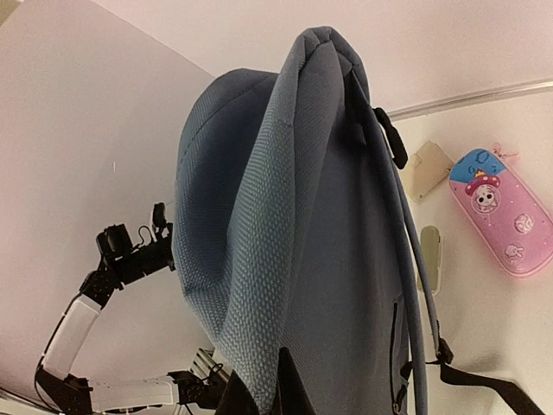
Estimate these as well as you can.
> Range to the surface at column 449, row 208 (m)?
0.438 m
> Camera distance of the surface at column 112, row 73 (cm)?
65.0 cm
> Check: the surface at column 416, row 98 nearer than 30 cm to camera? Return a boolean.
False
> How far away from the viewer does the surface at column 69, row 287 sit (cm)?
58.5 cm
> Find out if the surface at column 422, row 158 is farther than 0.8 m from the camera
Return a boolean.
False
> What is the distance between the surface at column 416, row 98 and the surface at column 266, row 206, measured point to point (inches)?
25.5 in
